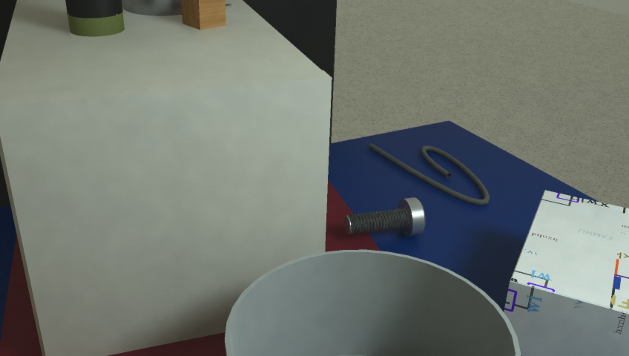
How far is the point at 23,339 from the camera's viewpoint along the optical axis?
1.663 ft

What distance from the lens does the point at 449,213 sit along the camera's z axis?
0.70m

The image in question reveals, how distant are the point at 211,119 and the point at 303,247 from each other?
132mm

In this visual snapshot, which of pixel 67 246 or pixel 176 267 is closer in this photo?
pixel 67 246

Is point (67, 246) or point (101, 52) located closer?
point (67, 246)

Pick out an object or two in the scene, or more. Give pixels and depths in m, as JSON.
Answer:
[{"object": "bolt", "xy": [389, 219], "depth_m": 0.639}]

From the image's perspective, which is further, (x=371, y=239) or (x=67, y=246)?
(x=371, y=239)

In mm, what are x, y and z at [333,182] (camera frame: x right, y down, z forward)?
(22, 6, 758)

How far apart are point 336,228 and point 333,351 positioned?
0.19 meters

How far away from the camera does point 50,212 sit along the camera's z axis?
0.43m

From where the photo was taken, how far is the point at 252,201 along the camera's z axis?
47.6cm

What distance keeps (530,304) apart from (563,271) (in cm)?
3.6

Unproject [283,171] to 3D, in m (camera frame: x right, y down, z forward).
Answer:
(-0.022, -0.005, 0.473)

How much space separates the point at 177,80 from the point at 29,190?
118mm

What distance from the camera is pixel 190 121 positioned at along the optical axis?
17.06 inches

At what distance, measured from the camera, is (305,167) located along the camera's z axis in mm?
478

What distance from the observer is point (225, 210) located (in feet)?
1.55

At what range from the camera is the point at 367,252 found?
456 millimetres
